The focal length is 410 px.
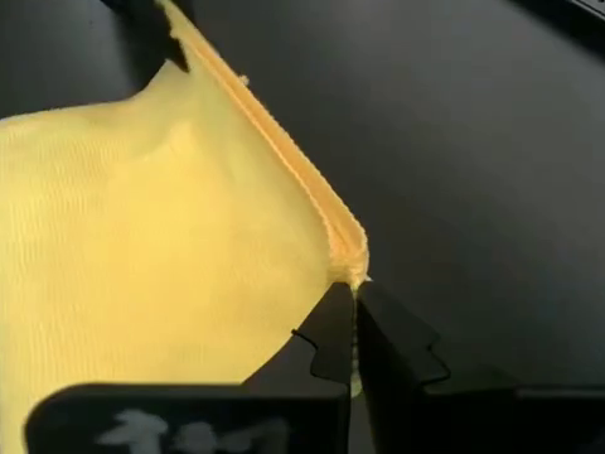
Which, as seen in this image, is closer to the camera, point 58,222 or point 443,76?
point 58,222

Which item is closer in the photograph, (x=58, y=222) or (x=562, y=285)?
(x=58, y=222)

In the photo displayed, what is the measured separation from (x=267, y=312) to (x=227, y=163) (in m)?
0.07

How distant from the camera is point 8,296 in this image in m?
0.16

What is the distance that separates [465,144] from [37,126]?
255 millimetres

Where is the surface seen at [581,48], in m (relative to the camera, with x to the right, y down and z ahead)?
(0.277, -0.177, 0.397)

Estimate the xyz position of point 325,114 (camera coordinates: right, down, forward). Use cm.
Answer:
(1.6, -7.8, 28.3)

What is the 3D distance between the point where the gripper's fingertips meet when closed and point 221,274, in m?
0.07

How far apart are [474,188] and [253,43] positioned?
0.674ft

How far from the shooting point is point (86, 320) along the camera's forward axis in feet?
0.51

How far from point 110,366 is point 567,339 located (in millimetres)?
204

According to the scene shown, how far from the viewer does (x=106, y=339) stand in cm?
15.3

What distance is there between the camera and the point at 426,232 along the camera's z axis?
227mm

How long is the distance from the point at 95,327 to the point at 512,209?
23.0 centimetres

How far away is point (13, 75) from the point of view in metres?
0.27

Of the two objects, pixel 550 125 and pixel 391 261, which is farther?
pixel 550 125

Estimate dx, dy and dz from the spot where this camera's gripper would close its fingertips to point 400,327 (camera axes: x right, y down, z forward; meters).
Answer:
(0.005, 0.000, -0.032)

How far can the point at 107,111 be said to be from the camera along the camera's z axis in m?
0.21

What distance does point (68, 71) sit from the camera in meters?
0.28

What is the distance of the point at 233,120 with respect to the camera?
188 millimetres

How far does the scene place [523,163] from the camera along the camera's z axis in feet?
0.90

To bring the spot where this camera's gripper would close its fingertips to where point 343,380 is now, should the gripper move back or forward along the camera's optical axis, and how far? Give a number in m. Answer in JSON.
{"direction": "back", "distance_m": 0.051}

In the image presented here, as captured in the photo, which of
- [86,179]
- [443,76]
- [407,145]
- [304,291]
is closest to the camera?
[304,291]

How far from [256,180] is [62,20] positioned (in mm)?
259

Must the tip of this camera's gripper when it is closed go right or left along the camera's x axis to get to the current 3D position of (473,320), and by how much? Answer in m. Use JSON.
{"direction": "right", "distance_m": 0.070}

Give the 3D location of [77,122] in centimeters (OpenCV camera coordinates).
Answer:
(-11.2, -5.2, 20.7)

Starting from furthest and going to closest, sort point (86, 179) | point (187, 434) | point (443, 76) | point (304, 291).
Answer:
point (443, 76)
point (86, 179)
point (304, 291)
point (187, 434)
